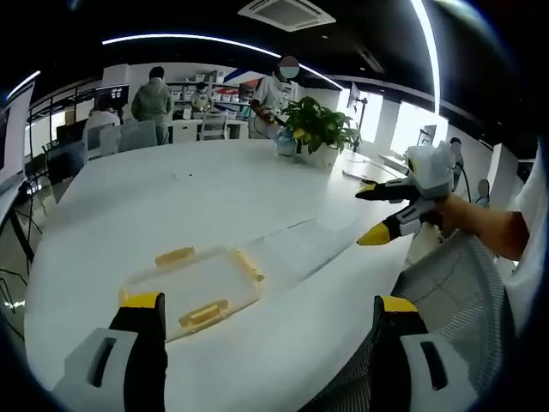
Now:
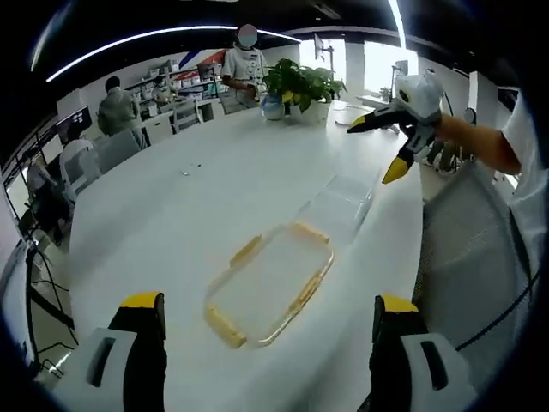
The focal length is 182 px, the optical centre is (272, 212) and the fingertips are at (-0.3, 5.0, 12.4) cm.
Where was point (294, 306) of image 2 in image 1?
[185, 323]
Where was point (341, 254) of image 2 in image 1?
[270, 296]
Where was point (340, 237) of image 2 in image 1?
[281, 279]
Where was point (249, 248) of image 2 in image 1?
[178, 255]
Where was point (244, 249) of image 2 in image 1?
[171, 253]
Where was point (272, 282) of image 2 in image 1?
[185, 294]
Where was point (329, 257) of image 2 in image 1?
[254, 295]
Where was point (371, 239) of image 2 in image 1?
[311, 293]
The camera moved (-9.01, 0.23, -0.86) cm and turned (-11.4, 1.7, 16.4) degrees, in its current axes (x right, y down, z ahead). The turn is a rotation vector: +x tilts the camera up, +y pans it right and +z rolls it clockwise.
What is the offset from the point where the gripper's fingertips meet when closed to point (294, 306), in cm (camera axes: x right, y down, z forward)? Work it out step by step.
In image 1: (185, 323)
Lens distortion: too large to triangulate
Depth by eye ~ 19.3 cm
Right of the camera ~ 2.6 cm
Down from the camera ~ 11.2 cm
From the fingertips = (right, down, depth) - fingertips = (2.6, 11.2, 19.3) - (-0.3, 5.0, 12.4) = (2.9, 6.2, 6.9) cm
Would closing now pinch that exact spot? no
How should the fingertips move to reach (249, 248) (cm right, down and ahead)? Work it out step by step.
In image 1: (178, 255)
Lens distortion: too large to triangulate
Depth by eye ~ 24.3 cm
Right of the camera ~ -3.1 cm
Down from the camera ~ 5.0 cm
From the fingertips = (right, down, depth) - fingertips = (-3.1, 5.0, 24.3) - (-0.3, 5.0, 12.4) = (-2.8, 0.0, 11.9) cm
Would closing now pinch that exact spot? no
